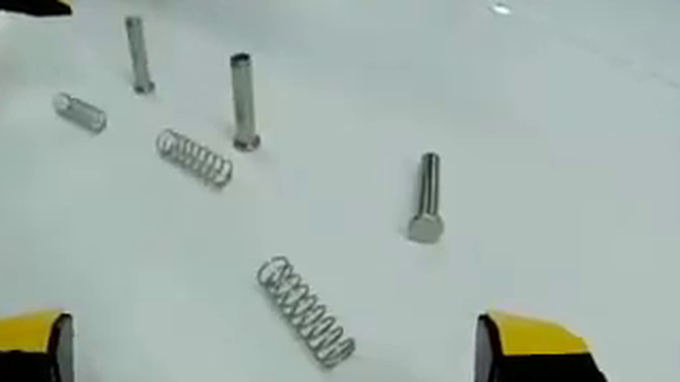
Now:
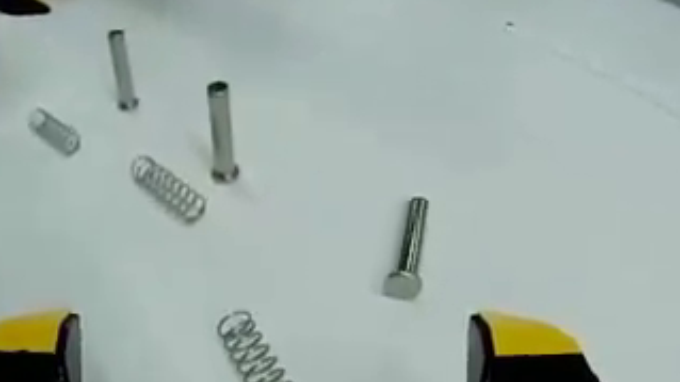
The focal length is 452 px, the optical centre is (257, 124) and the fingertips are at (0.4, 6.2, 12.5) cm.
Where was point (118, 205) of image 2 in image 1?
[145, 178]
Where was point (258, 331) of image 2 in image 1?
[297, 274]
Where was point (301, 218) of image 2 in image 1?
[323, 177]
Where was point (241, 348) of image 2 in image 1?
[283, 293]
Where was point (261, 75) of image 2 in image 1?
[270, 57]
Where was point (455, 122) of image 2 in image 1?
[456, 91]
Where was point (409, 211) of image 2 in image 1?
[423, 164]
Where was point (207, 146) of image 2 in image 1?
[229, 117]
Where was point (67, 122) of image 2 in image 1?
[93, 103]
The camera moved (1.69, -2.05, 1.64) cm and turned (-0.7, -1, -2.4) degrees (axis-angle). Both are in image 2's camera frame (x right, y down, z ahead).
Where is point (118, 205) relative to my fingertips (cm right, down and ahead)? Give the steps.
Same point in image 1: (145, 178)
Lens distortion: too large to triangulate
Depth ≈ 24.2 cm
Right of the camera ≈ -7.8 cm
Down from the camera ≈ 4.6 cm
From the fingertips = (right, down, depth) − fingertips = (-7.8, 4.6, 24.2) − (0.4, 6.2, 12.5) = (-8.2, -1.6, 11.7) cm
Would the fingertips close on that exact spot? no
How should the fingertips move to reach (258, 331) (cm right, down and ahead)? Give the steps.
Same point in image 1: (297, 274)
Lens distortion: too large to triangulate
Depth ≈ 17.5 cm
Right of the camera ≈ 0.0 cm
Down from the camera ≈ 8.7 cm
From the fingertips = (right, down, depth) − fingertips = (0.0, 8.7, 17.5) − (0.4, 6.2, 12.5) = (-0.4, 2.5, 5.0) cm
Would the fingertips close on that exact spot? no
